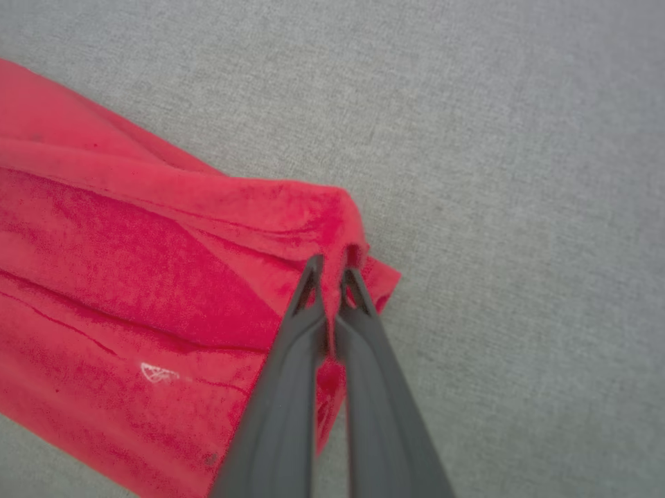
Guess how far the surface at (155, 185) is from the lens. I need it in centimeters. Roughly is fine. Don't use digits.

fifteen centimetres

I'm checking: the surface at (62, 107) further than 7 centimetres from the camera? Reply YES or NO.

YES

The surface at (497, 460) — depth (centimeters)? Roughly is fine. Don't use digits.

fourteen centimetres

Which one's nearer, the surface at (37, 61) or the surface at (3, 159)?

the surface at (3, 159)

depth of the surface at (616, 53)
I need it in centimeters. Roughly is fine. Don't use digits.

twenty centimetres

Estimate the distance between the camera and the surface at (49, 28). I need it in centimeters. Roughly is fine. Don't use digits.

twenty-one centimetres

